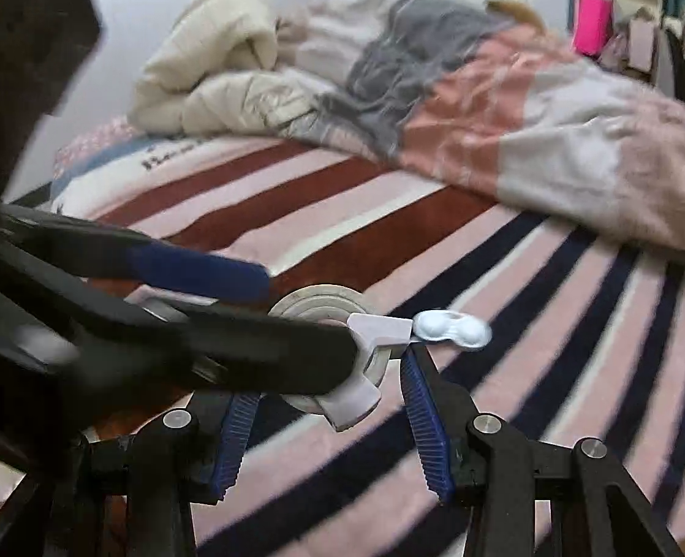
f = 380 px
camera distance: the spot at pixel (631,272) less than the spot at pixel (73,155)? Reply YES or NO.
YES.
distance the spot at pixel (73,155) and the spot at pixel (631,272)
Measure in centimeters.
101.0 centimetres.
Work out how far the spot at pixel (78,142) is from the camera's viewpoint. Measure in centimeters.
71.5 centimetres.
Which has more distance from the camera: the spot at pixel (73,108) or the spot at pixel (217,492)?
The spot at pixel (73,108).
Roughly how far is the spot at pixel (73,108) from the spot at pixel (22,106) in the actual scene? Measure in centimeters.
208.4 centimetres.
I want to know how far the spot at pixel (182,192) is from the camera. Measure in centimeters.
48.4 centimetres.
